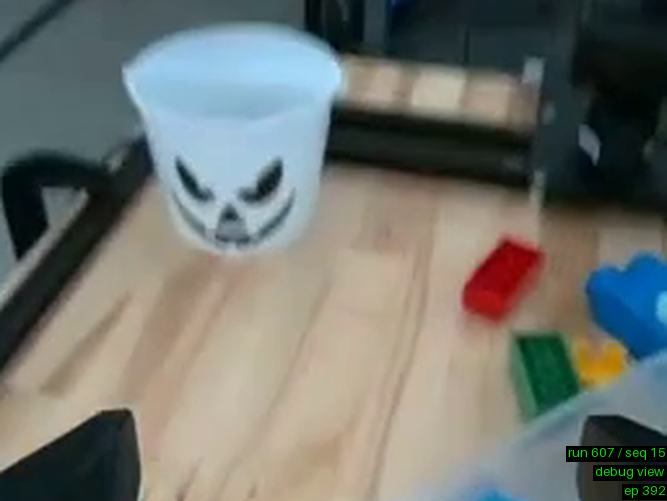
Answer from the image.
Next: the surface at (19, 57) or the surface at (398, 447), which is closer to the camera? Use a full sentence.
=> From the camera's viewpoint, the closer of the surface at (19, 57) and the surface at (398, 447) is the surface at (398, 447).
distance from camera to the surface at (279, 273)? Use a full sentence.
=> From the viewpoint of this photo, the surface at (279, 273) is 60.0 cm away.
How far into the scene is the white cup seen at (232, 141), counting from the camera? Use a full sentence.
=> The camera depth at the white cup seen at (232, 141) is 55.1 cm.
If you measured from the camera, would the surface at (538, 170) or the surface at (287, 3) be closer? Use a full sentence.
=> In this photo, of the surface at (538, 170) and the surface at (287, 3), the one closer to the camera is the surface at (538, 170).
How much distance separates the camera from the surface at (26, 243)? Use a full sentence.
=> From where the picture was taken, the surface at (26, 243) is about 67.5 cm away.
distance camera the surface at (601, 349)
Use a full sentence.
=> From where the picture was taken, the surface at (601, 349) is about 52.4 cm away.
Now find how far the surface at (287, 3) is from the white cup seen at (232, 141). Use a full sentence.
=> In the real scene, the white cup seen at (232, 141) and the surface at (287, 3) are separated by 268.4 cm, point to point.
